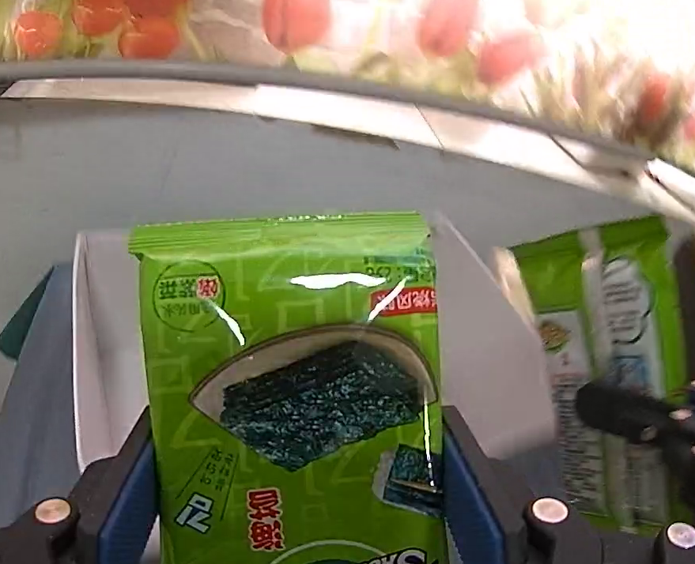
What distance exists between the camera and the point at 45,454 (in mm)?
278

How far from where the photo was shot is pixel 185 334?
10.9cm

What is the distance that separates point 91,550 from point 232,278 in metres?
0.071

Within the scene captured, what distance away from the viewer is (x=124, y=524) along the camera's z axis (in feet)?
0.265

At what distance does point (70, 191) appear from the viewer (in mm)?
469

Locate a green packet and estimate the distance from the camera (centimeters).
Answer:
(296, 452), 10.8 centimeters

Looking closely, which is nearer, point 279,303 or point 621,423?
point 279,303

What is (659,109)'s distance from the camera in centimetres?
53.1

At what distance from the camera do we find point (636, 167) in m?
0.642

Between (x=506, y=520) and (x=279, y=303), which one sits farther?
(x=279, y=303)

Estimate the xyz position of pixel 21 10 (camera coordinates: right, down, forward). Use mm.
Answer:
(-274, -239, 301)

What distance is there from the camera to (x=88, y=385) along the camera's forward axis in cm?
23.2

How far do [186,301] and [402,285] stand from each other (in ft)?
0.172

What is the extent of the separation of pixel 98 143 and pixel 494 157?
1.421 ft

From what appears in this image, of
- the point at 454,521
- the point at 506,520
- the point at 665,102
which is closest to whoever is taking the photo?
the point at 506,520

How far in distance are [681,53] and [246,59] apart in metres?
0.541

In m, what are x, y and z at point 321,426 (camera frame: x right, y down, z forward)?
(-0.006, 0.034, 0.110)

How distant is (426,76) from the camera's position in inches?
17.61
